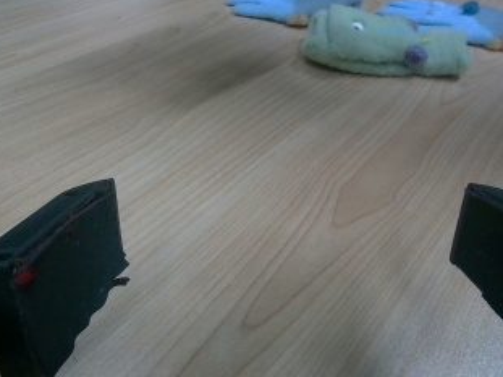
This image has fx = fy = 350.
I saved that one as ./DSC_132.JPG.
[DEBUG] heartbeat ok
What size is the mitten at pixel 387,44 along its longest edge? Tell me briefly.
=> It comes to about 114 mm.
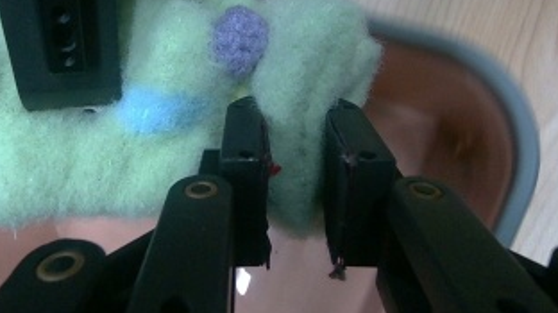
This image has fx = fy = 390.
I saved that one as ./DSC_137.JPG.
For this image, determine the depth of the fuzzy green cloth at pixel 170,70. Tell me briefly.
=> I'd say 95 mm.
